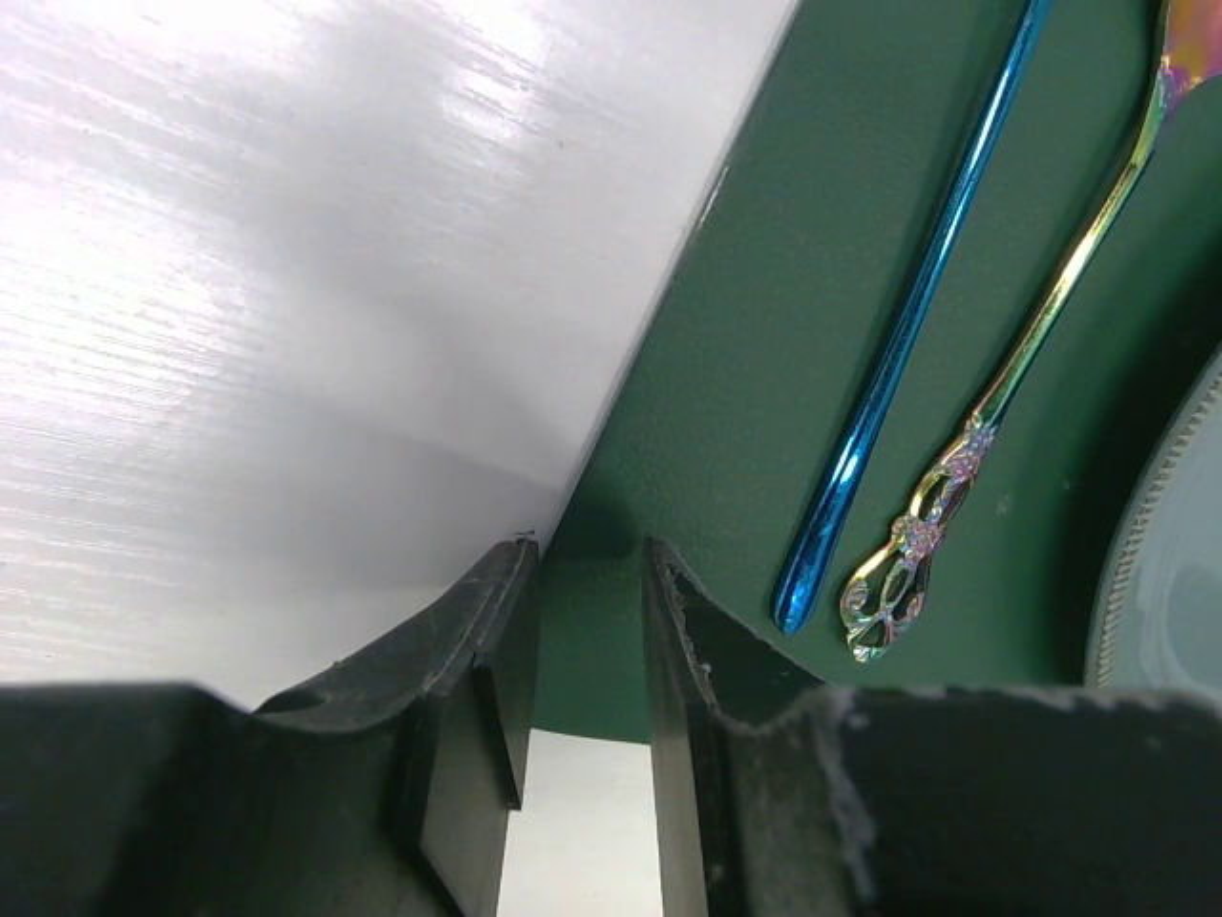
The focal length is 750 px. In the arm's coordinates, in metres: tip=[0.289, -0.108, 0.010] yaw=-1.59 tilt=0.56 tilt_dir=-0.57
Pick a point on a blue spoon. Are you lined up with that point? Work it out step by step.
Blue spoon: at (812, 549)
Spot straight below the gripper: (589, 534)
Gap right in the picture ≈ 0.052 m
Gap up in the picture ≈ -0.011 m
Picture right, in the arm's axes = (cos(yaw), sin(yaw)) = (cos(-1.59), sin(-1.59)) = (-0.019, -1.000)
Picture up, in the arm's axes = (-sin(yaw), cos(yaw)) = (1.000, -0.019)
Move = gap right × picture right + gap up × picture up = 0.052 × (-0.019, -1.000) + (-0.011) × (1.000, -0.019) = (-0.012, -0.052) m
Goal = tip + move = (0.289, -0.108) + (-0.012, -0.052) = (0.277, -0.160) m
Distance to move = √((-0.012)² + (-0.052)²) = 0.053 m
Lined up (within 0.02 m)? 0.053 ≥ 0.02, so no
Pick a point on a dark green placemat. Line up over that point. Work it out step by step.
Dark green placemat: at (787, 285)
Spot straight below the gripper: (589, 534)
Gap right in the picture ≈ 0.039 m
Gap up in the picture ≈ 0.049 m
Picture right, in the arm's axes = (cos(yaw), sin(yaw)) = (cos(-1.59), sin(-1.59)) = (-0.019, -1.000)
Picture up, in the arm's axes = (-sin(yaw), cos(yaw)) = (1.000, -0.019)
Move = gap right × picture right + gap up × picture up = 0.039 × (-0.019, -1.000) + 0.049 × (1.000, -0.019) = (0.048, -0.040) m
Goal = tip + move = (0.289, -0.108) + (0.048, -0.040) = (0.337, -0.148) m
Distance to move = √(0.048² + (-0.040)²) = 0.062 m
Lined up before moving (within 0.02 m)? 0.062 ≥ 0.02, so no
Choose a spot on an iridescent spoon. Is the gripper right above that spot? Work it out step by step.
Iridescent spoon: at (875, 612)
Spot straight below the gripper: (589, 534)
Gap right in the picture ≈ 0.072 m
Gap up in the picture ≈ -0.033 m
Picture right, in the arm's axes = (cos(yaw), sin(yaw)) = (cos(-1.59), sin(-1.59)) = (-0.019, -1.000)
Picture up, in the arm's axes = (-sin(yaw), cos(yaw)) = (1.000, -0.019)
Move = gap right × picture right + gap up × picture up = 0.072 × (-0.019, -1.000) + (-0.033) × (1.000, -0.019) = (-0.034, -0.071) m
Goal = tip + move = (0.289, -0.108) + (-0.034, -0.071) = (0.255, -0.179) m
Distance to move = √((-0.034)² + (-0.071)²) = 0.079 m
Lined up (within 0.02 m)? 0.079 ≥ 0.02, so no
